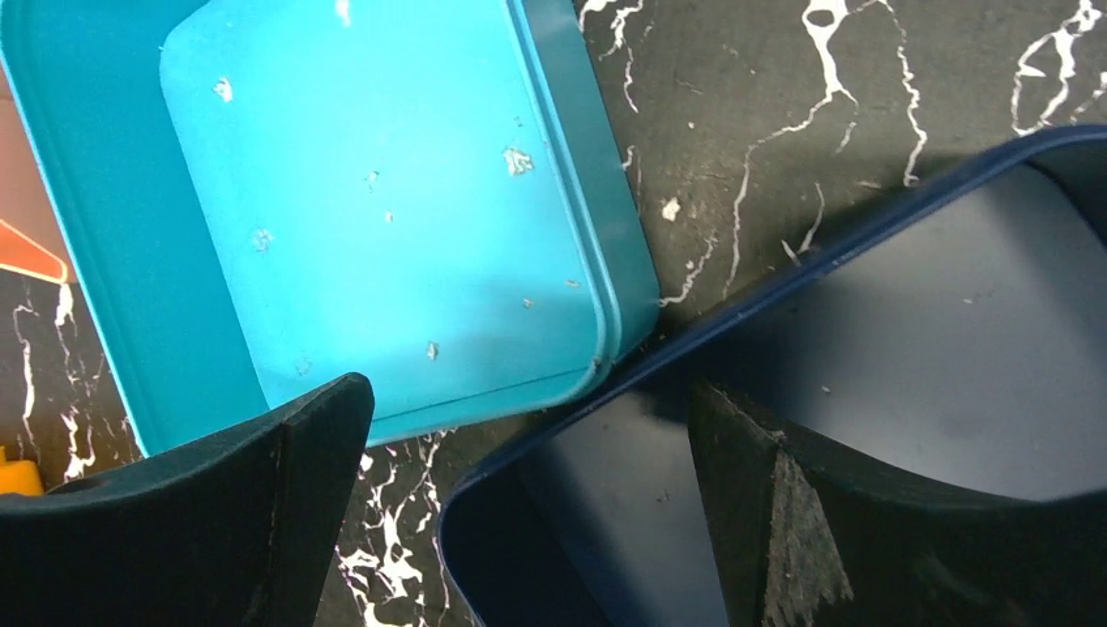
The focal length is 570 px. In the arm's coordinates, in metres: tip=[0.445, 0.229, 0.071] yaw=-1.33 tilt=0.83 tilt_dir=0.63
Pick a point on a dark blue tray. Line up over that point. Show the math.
Dark blue tray: at (914, 314)
Going straight down, the gripper lands at: (586, 354)
Error right in the image ~ 0.097 m
Error up in the image ~ 0.017 m
Image right, in the arm's axes = (cos(yaw), sin(yaw)) = (cos(-1.33), sin(-1.33)) = (0.238, -0.971)
Image up, in the arm's axes = (-sin(yaw), cos(yaw)) = (0.971, 0.238)
Move = error right * image right + error up * image up = 0.097 * (0.238, -0.971) + 0.017 * (0.971, 0.238) = (0.040, -0.090) m
New position = tip + move = (0.445, 0.229) + (0.040, -0.090) = (0.485, 0.139) m
Length of the move = sqrt(0.040**2 + (-0.090)**2) = 0.098 m
Lined up before moving (within 0.02 m)? 0.098 >= 0.02, so no
